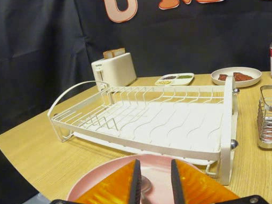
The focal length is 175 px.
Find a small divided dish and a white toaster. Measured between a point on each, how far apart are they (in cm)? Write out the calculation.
Small divided dish: at (175, 79), depth ≈ 72.6 cm
White toaster: at (114, 69), depth ≈ 71.4 cm
Gap across the image ≈ 25.9 cm
Depth gap = 72.6 − 71.4 = 1.2 cm
Total distance = √(gap across the image² + depth gap²) = √(25.9² + 1.2²) = 25.9 cm
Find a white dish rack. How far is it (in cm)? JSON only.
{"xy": [147, 121], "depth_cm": 42.5}
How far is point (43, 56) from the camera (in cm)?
92.0
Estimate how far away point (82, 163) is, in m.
0.31
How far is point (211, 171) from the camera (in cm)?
22.7
